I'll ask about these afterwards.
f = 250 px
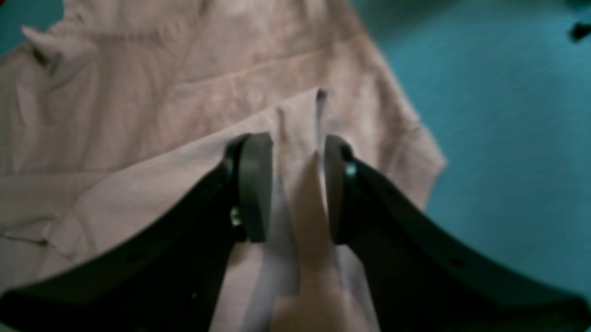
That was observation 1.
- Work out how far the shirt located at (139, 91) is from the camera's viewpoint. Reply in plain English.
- Roughly 17.9 centimeters.
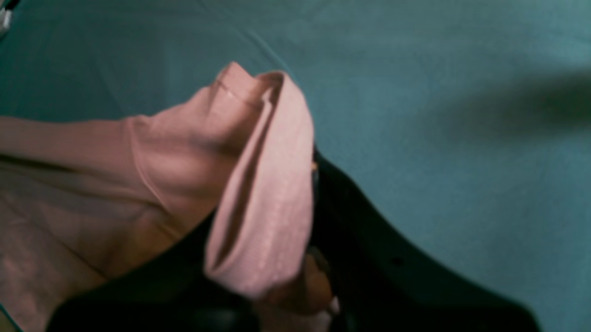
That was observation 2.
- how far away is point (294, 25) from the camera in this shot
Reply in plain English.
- The camera is 21.7 centimeters from point (294, 25).
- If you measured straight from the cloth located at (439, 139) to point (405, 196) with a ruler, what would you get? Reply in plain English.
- Just about 4.7 centimeters.
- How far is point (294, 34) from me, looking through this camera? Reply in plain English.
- It's about 21.5 centimeters away.
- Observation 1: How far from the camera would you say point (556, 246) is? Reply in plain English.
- 10.7 centimeters.
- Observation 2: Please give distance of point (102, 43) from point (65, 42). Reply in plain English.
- Looks like 6.1 centimeters.
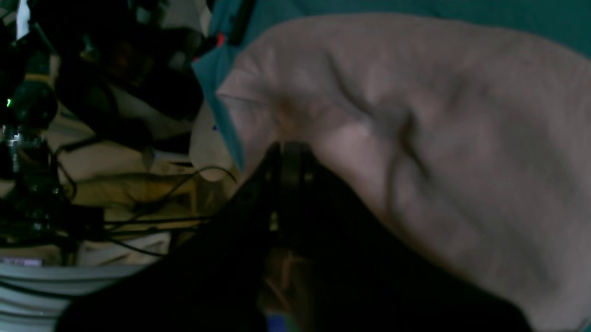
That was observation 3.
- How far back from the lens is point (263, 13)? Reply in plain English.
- Close to 32.6 centimeters.
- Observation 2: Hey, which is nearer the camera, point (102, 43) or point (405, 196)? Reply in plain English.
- That's point (405, 196).
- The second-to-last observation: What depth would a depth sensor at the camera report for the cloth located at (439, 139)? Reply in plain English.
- That's 17.5 centimeters.
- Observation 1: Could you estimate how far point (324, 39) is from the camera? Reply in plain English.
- Somewhere near 15.0 centimeters.
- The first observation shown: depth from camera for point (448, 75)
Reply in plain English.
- 13.0 centimeters.
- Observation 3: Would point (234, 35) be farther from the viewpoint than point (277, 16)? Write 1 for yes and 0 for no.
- 1
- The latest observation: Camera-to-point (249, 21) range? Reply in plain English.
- Roughly 34.5 centimeters.
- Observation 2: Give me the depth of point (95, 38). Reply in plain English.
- It's about 27.9 centimeters away.
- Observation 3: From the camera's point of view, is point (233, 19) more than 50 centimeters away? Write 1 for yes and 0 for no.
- 0
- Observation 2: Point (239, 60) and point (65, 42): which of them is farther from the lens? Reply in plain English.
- Probably point (65, 42).
